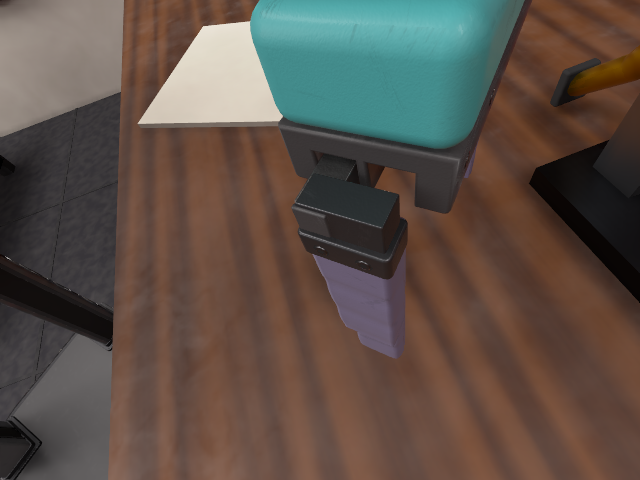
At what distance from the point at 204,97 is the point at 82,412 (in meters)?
0.892

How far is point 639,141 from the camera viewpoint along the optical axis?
10.29 inches

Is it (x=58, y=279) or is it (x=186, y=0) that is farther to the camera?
(x=58, y=279)

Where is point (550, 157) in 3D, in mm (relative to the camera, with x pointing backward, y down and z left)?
(-350, -82, -230)

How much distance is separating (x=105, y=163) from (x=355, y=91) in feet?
7.331

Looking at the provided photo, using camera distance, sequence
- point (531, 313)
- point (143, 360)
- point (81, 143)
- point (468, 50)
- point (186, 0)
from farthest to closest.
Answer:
1. point (81, 143)
2. point (186, 0)
3. point (143, 360)
4. point (531, 313)
5. point (468, 50)

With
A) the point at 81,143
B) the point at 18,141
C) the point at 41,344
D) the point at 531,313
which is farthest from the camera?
the point at 18,141

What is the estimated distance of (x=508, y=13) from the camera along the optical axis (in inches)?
2.58

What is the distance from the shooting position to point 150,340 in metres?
0.330

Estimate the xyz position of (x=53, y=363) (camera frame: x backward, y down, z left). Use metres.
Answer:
(-1.009, 0.356, 0.768)

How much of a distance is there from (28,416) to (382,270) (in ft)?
4.105

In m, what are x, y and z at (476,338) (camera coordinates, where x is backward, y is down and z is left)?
(-0.275, 0.077, -0.123)

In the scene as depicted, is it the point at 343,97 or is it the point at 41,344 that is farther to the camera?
the point at 41,344

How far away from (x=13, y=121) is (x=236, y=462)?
2.908m

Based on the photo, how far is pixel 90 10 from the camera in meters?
1.934

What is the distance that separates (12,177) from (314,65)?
2669 mm

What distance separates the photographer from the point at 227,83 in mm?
524

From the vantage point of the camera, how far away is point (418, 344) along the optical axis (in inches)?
11.06

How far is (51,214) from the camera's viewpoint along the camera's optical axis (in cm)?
178.5

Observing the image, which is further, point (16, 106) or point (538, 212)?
point (16, 106)

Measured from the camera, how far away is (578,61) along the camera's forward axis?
41.4 centimetres

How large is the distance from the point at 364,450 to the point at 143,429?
18.1cm

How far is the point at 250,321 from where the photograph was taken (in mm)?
320
